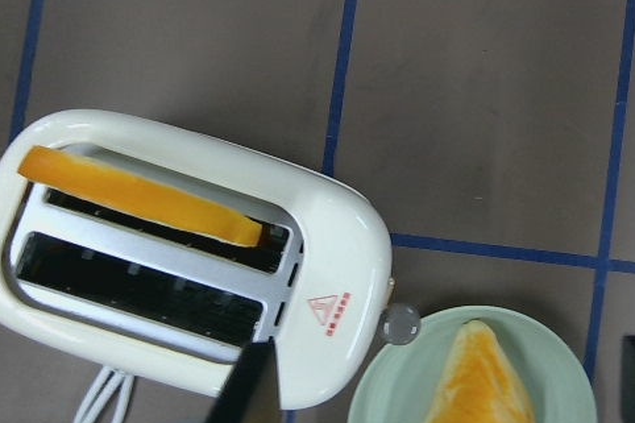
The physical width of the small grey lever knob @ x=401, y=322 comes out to 0.9in.
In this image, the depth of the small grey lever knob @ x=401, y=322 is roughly 13.9in.
